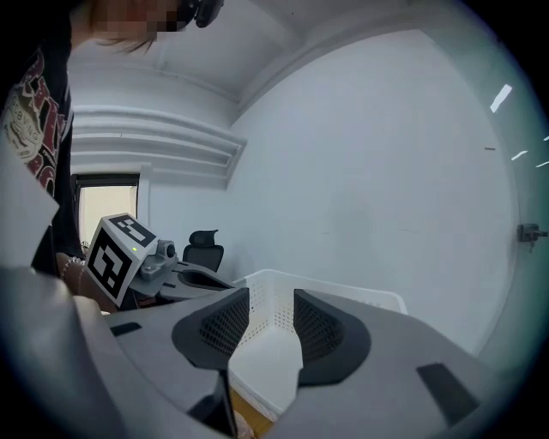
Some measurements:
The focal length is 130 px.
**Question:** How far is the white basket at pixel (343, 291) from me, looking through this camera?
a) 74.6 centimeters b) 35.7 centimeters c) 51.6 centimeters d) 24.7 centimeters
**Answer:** d

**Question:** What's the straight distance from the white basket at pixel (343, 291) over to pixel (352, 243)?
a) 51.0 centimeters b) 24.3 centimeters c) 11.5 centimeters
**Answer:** a

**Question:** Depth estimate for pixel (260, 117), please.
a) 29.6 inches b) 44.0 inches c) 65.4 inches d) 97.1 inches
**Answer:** b

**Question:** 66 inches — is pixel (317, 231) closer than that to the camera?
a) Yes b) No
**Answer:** a

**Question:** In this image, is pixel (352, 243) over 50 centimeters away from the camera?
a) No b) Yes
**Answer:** b

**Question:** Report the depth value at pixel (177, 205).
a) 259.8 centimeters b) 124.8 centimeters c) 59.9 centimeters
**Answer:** b

